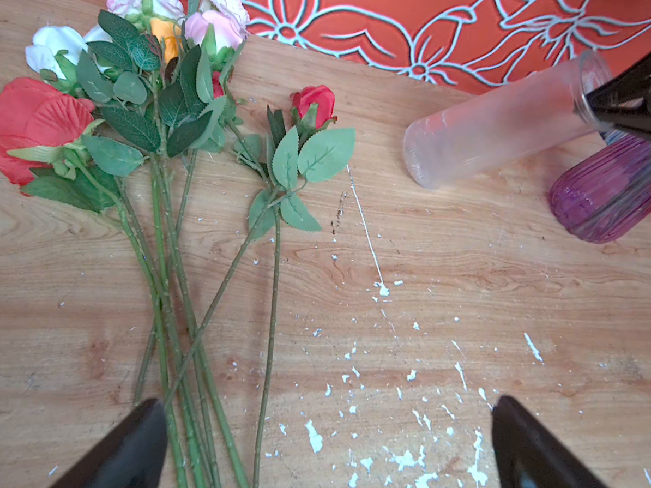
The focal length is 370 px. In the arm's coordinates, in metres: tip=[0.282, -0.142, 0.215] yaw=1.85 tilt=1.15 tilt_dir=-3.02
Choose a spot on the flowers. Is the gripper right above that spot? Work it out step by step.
Flowers: at (157, 119)
Going straight down, the gripper lands at: (223, 478)
Error right in the picture ≈ -0.109 m
Error up in the picture ≈ 0.263 m
Picture right, in the arm's axes = (cos(yaw), sin(yaw)) = (cos(1.85), sin(1.85)) = (-0.276, 0.961)
Picture up, in the arm's axes = (-sin(yaw), cos(yaw)) = (-0.961, -0.276)
Move = error right × picture right + error up × picture up = -0.109 × (-0.276, 0.961) + 0.263 × (-0.961, -0.276) = (-0.223, -0.177) m
Goal = tip + move = (0.282, -0.142) + (-0.223, -0.177) = (0.059, -0.319) m
Distance to move = √((-0.223)² + (-0.177)²) = 0.285 m
Lined up (within 0.02 m)? 0.285 ≥ 0.02, so no
